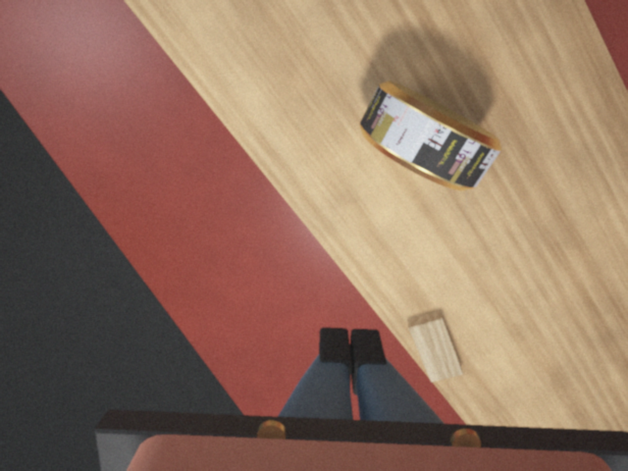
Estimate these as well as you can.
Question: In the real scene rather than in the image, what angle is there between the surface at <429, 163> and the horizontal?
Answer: 1 deg

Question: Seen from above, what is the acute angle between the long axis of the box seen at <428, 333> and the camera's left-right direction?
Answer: 66 deg

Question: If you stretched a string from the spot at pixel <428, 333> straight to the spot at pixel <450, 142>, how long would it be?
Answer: 19.6 cm

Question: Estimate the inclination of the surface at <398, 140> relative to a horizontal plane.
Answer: 30 deg

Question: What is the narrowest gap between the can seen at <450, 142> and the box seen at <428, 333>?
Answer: 13.1 cm

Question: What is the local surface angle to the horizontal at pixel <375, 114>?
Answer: 66 deg

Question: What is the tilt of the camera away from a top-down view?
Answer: 26 deg

